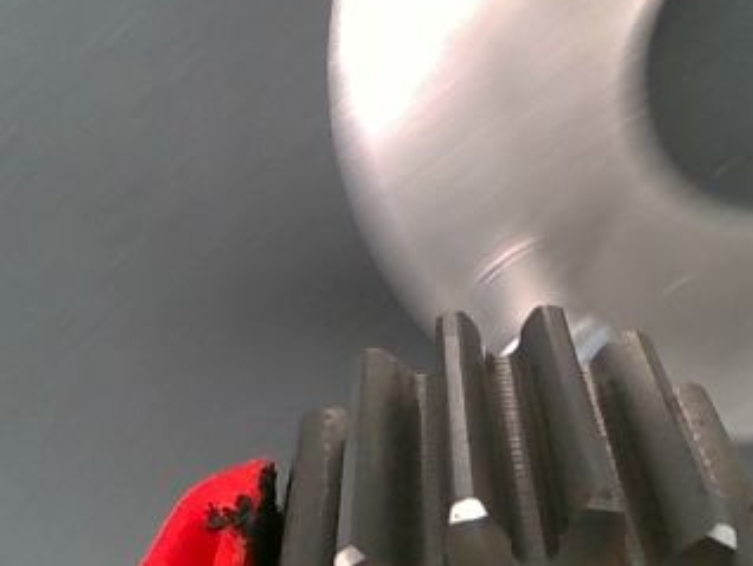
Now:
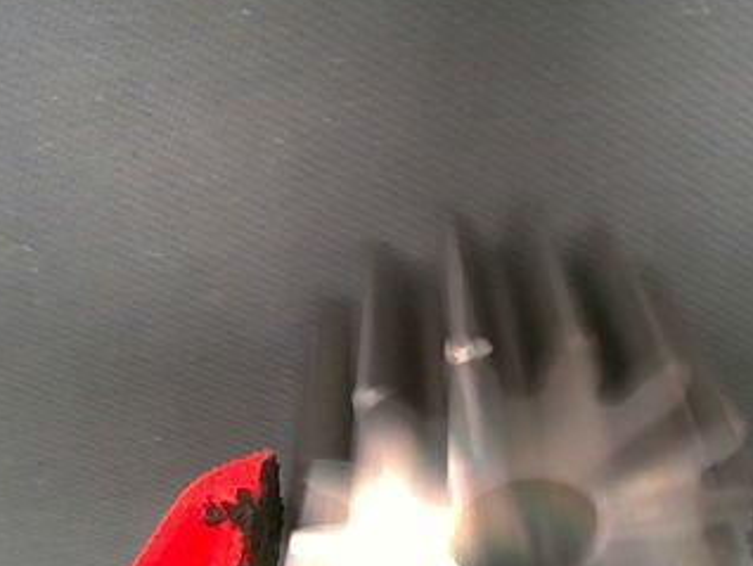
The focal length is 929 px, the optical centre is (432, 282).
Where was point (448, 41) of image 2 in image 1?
[29, 535]
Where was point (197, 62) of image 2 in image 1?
out of view
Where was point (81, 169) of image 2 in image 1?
out of view
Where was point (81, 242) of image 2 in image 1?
out of view
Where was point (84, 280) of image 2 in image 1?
out of view
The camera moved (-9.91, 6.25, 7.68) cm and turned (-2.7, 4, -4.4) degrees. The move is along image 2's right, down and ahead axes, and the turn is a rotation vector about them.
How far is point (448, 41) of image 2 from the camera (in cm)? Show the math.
Match in image 1: (29, 535)
Lens distortion: small
With the camera's turn undone = (29, 535) rotated by (2.7, -4, 4.4) degrees = (-63, 462)
Disparity in x = -63 − 448 = -511 px
Pixels from centre = -63 − 432 = -495 px
Depth = (focal length × move right − pixels from centre × move ahead) / disparity = (929 × (-9.91) − (-495) × 7.68) / (-511) = (-9206.39 − (-3801.6)) / (-511) = -5404.79 / (-511) = 10.6 cm
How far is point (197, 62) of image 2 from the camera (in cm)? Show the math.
Match in image 1: out of view, so can't triangulate
Estimated depth ≈ 10.3 cm
